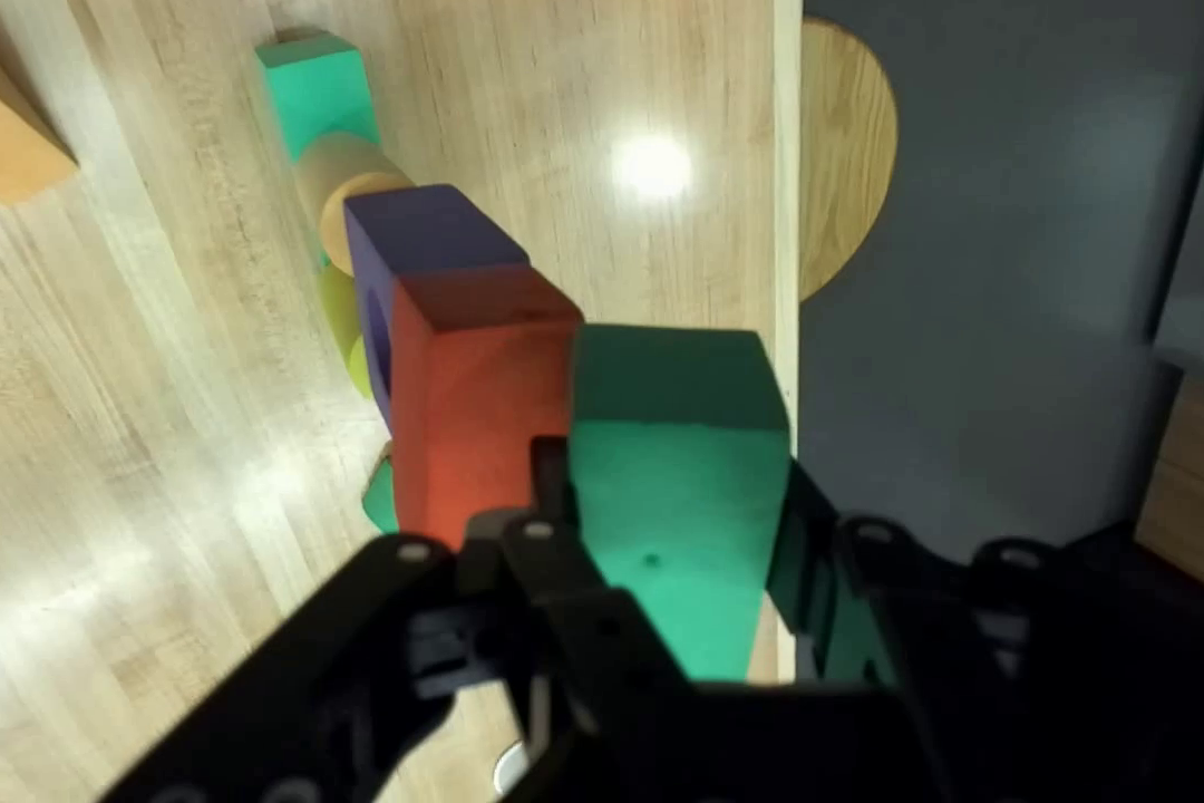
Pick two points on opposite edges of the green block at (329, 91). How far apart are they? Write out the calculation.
Real size ≈ 3.8 cm
Edges: (273, 105), (367, 83)
Size in the image = √((367 - 273)² + (105 - 83)²) = 97 px
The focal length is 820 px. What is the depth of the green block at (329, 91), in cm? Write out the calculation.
Distance from the camera = focal length · real size / size in the image = 820 · 3.8 / 97 = 32.1 cm
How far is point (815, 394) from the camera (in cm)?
210.4
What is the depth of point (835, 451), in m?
2.24
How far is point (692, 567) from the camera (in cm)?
15.3
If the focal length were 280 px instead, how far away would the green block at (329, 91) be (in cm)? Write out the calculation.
Distance from the camera = focal length · real size / size in the image = 280 · 3.8 / 97 = 11.0 cm
